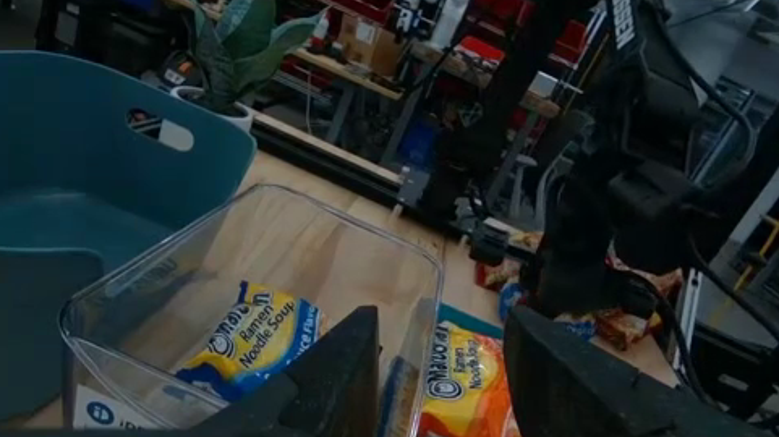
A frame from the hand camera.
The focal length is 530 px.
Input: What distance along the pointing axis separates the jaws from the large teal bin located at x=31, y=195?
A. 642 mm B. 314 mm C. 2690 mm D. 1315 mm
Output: B
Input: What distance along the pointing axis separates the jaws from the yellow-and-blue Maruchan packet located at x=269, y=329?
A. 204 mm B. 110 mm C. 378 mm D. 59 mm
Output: A
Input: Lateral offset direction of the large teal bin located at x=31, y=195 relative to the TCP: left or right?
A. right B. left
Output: B
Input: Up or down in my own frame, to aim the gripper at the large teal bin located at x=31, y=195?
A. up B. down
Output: B
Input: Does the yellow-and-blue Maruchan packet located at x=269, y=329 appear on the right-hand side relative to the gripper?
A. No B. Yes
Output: A
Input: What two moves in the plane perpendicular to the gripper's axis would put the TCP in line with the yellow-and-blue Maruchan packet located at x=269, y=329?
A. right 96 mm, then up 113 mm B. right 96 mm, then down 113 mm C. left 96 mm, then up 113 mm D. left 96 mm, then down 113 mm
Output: D
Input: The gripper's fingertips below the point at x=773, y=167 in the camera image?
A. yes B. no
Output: A
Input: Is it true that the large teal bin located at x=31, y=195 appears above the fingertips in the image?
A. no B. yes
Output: B
